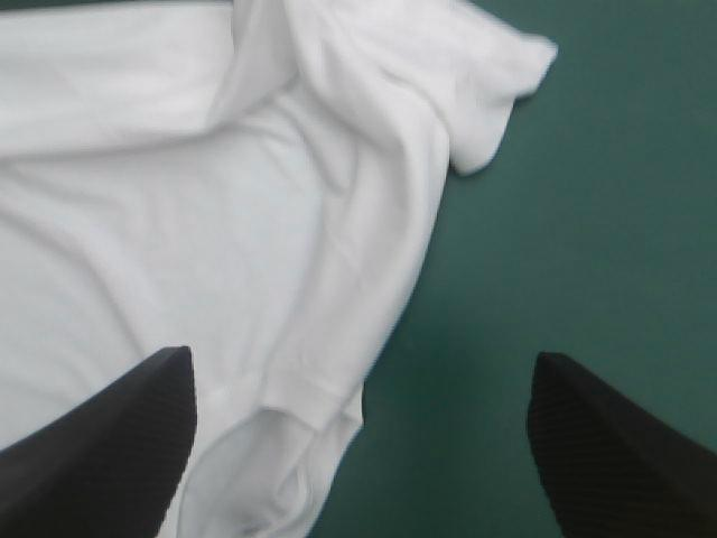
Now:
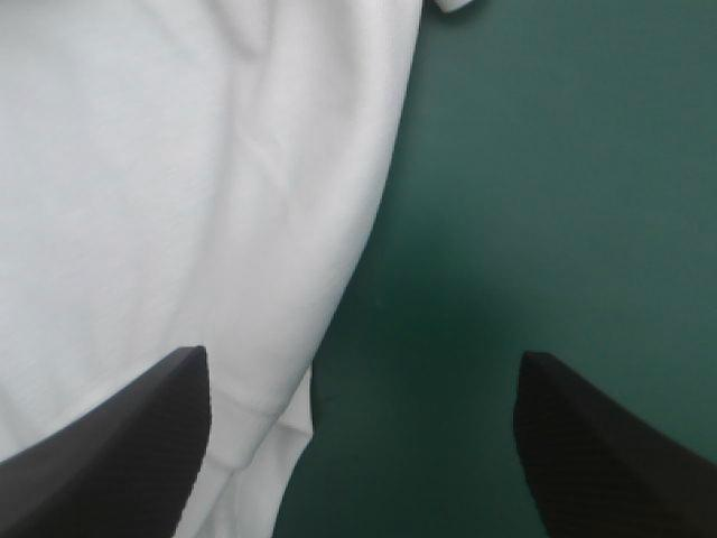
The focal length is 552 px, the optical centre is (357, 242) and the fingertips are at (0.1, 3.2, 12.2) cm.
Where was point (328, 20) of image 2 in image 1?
[390, 175]
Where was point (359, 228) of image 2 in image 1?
[405, 293]
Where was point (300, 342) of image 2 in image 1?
[364, 358]
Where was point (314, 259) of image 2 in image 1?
[375, 311]
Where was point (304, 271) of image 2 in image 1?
[368, 318]
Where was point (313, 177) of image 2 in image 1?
[376, 264]
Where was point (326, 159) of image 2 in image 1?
[385, 255]
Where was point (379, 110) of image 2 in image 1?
[420, 229]
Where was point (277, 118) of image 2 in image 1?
[355, 229]
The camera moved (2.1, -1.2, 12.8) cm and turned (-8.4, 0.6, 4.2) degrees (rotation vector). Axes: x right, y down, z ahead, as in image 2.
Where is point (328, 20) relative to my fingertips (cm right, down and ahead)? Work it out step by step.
Match in image 1: (390, 175)
Lens distortion: small
Corrected for the turn = (390, 175) rotated by (8.4, -0.6, -4.2) degrees = (377, 89)
Parallax in y = 89 - 20 = 69 px
Pixels from centre = 89 - 242 = -153 px
Depth = (focal length * move down - pixels from centre * move ahead) / parallax = (552 * (-1.2) - (-153) * 12.8) / 69 = (-662.4 - (-1958.4)) / 69 = 1296 / 69 = 18.8 cm
Right of the camera = (x - centre x) * depth / focal length = (328 - 357) * 18.8 / 552 = -1.0 cm
Down from the camera = (y - centre y) * depth / focal length = (20 - 242) * 18.8 / 552 = -7.6 cm
Offset = (right, down, depth) - fingertips = (-1.0, -7.6, 18.8) - (0.1, 3.2, 12.2) = (-1.1, -10.8, 6.6) cm
If I closed now, would that point be between the fingertips? no
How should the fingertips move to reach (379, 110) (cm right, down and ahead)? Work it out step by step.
Match in image 1: (420, 229)
Lens distortion: small
Corrected for the turn = (420, 229) rotated by (8.4, -0.6, -4.2) degrees = (411, 143)
Parallax in y = 143 - 110 = 33 px
Pixels from centre = 143 - 242 = -99 px
Depth = (focal length * move down - pixels from centre * move ahead) / parallax = (552 * (-1.2) - (-99) * 12.8) / 33 = (-662.4 - (-1267.2)) / 33 = 604.8 / 33 = 18.3 cm
Right of the camera = (x - centre x) * depth / focal length = (379 - 357) * 18.3 / 552 = 0.7 cm
Down from the camera = (y - centre y) * depth / focal length = (110 - 242) * 18.3 / 552 = -4.4 cm
Offset = (right, down, depth) - fingertips = (0.7, -4.4, 18.3) - (0.1, 3.2, 12.2) = (0.6, -7.6, 6.1) cm
If I closed now, would that point be between the fingertips? no
